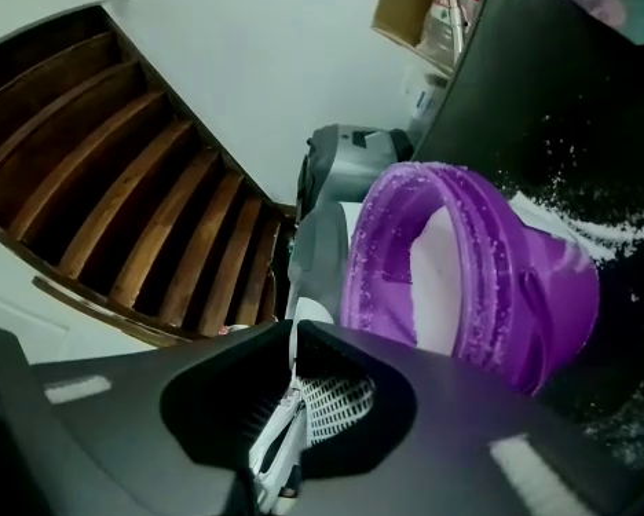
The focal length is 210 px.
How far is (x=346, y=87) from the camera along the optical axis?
0.928m

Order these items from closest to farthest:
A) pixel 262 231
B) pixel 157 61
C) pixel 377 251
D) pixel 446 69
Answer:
1. pixel 377 251
2. pixel 446 69
3. pixel 157 61
4. pixel 262 231

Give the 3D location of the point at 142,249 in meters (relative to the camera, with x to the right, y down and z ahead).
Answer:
(-0.888, -0.007, 0.826)

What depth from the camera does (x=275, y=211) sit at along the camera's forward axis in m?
1.840

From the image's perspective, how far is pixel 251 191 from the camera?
5.259ft

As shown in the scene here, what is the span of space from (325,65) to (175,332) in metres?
1.608

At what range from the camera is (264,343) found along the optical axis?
0.088m

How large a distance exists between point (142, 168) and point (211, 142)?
1.855ft

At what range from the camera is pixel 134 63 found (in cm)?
58.2

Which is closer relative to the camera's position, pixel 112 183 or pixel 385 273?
pixel 385 273

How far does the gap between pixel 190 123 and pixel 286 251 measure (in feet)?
3.969

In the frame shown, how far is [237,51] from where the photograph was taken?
28.39 inches

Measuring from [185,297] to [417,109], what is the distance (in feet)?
4.699

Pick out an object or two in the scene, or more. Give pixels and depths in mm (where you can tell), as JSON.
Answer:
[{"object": "tub", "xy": [509, 286]}, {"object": "white scoop", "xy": [436, 281], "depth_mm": 191}]

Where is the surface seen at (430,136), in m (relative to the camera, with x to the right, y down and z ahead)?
(0.216, -0.225, 0.341)

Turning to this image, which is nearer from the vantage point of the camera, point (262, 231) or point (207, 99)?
point (207, 99)

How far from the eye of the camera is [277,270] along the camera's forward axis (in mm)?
537

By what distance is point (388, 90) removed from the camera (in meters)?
0.933
